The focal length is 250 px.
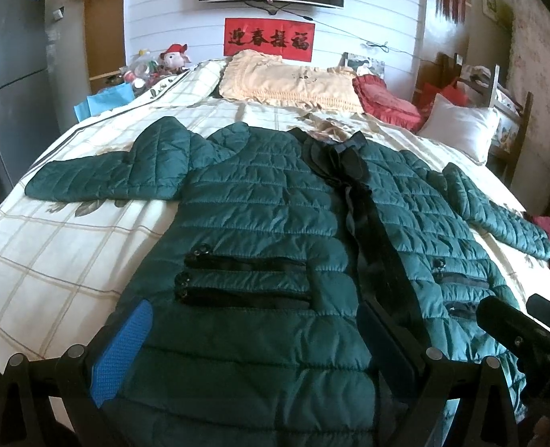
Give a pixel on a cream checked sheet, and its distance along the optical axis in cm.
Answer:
(57, 252), 22.7 cm

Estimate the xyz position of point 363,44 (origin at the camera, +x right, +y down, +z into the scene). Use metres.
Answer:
(0.515, -0.992, 1.037)

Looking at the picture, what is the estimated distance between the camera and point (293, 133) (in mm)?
485

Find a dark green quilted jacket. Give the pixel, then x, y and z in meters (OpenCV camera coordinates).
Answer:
[257,220], at (-0.018, -0.003, 0.259)

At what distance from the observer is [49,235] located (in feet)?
0.810

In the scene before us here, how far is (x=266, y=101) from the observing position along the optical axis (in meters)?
0.987

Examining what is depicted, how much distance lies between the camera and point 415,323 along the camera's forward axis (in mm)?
177

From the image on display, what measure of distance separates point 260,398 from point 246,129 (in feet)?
1.437

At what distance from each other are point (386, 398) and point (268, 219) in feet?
0.658

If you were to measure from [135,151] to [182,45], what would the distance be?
3.898 ft

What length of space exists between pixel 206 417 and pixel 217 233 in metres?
0.171

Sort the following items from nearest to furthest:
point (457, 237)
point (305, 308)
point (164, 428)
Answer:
1. point (164, 428)
2. point (305, 308)
3. point (457, 237)

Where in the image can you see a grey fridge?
(13, 71)

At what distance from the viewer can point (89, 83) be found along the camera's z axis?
1123 millimetres

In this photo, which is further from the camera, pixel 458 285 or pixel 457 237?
pixel 457 237

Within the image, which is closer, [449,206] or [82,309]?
[82,309]

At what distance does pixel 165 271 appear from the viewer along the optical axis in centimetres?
20.0

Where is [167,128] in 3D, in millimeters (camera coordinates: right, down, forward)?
(-170, -156, 352)

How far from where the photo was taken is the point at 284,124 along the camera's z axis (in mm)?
620

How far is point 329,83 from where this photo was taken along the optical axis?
100.8 centimetres
